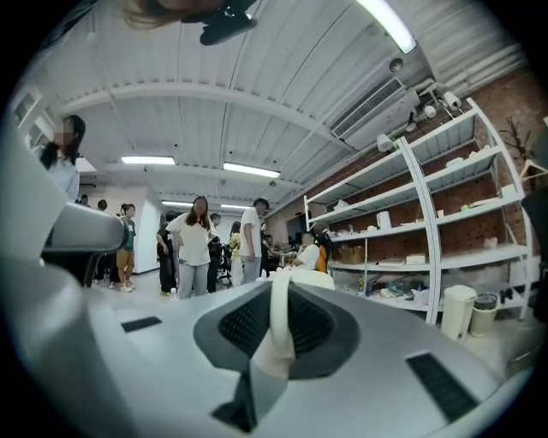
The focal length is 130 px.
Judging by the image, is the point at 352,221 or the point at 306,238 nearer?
the point at 306,238

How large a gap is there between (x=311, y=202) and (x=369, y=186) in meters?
1.286

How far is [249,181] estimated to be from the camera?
13.885 ft

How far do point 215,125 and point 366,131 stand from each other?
8.784ft

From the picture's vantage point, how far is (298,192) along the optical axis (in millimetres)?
4676

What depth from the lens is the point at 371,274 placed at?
1.958 m

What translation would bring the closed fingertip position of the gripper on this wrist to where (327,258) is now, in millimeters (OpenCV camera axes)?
(752, 542, 1649)

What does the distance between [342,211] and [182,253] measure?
8.141 ft

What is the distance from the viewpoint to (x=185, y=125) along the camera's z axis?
1814 mm

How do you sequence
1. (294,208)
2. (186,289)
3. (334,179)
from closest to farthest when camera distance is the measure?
(186,289), (334,179), (294,208)

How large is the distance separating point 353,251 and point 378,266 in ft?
1.494

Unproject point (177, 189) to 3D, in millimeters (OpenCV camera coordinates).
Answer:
(-3822, -1103, 4269)

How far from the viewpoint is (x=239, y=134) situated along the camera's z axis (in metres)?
2.262

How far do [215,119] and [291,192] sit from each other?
3.785 meters

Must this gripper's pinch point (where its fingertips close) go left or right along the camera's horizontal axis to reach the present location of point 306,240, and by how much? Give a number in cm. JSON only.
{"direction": "right", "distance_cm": 49.9}

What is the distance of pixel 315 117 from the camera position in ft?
6.233

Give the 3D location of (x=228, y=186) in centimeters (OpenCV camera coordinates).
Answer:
(-171.7, -114.2, 442.0)

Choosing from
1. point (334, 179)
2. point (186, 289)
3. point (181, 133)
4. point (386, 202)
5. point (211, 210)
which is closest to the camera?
point (186, 289)

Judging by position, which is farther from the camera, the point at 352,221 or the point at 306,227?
the point at 306,227

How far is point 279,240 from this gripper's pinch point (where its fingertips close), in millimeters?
6097

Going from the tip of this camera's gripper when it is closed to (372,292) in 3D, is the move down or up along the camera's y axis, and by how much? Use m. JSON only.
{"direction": "down", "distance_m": 1.040}

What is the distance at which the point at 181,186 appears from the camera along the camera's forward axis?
13.330 feet

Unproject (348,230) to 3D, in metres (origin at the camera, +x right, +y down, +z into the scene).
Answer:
(1.416, 0.252, 2.349)

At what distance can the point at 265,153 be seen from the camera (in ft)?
9.408

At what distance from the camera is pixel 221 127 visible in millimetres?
2045

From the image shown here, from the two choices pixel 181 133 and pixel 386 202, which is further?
pixel 181 133

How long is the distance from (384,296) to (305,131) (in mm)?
3015
